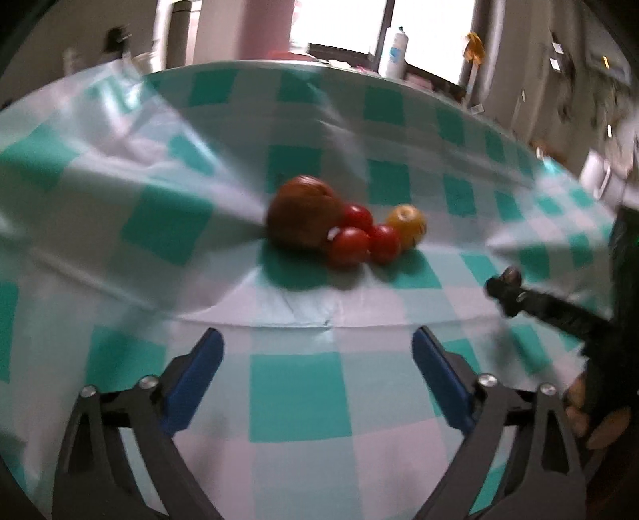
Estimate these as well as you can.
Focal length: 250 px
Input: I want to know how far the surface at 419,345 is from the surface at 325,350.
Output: 7.4 cm
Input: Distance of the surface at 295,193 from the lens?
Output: 18.6 cm
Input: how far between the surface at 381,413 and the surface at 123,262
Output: 18.4 cm
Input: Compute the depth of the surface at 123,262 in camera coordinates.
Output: 11.8 cm
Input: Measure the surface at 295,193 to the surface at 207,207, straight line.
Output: 6.8 cm
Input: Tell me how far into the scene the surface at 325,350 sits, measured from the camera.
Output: 15.4 cm
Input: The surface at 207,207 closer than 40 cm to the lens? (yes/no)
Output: Yes
